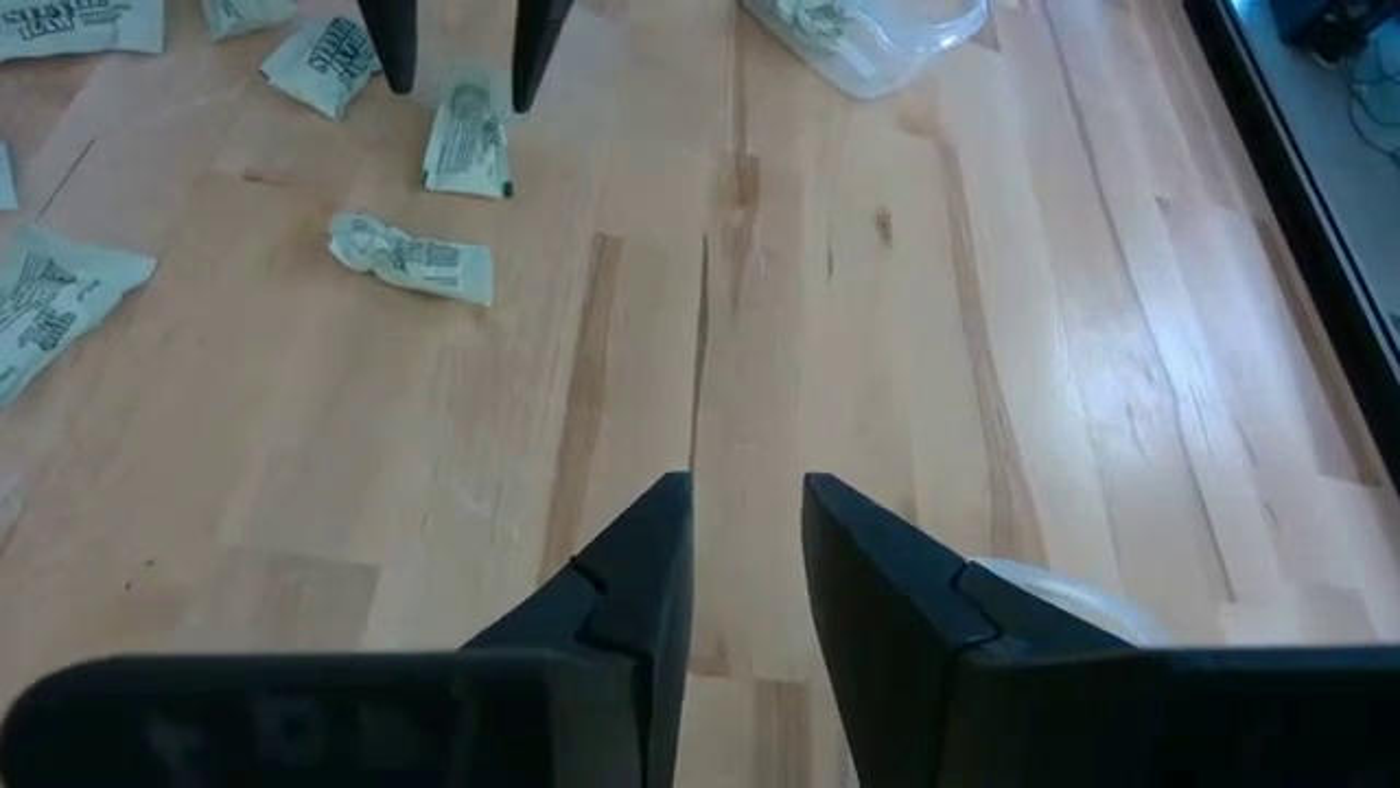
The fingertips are 4.6 inches off the table.
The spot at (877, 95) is 0.0 inches above the table.
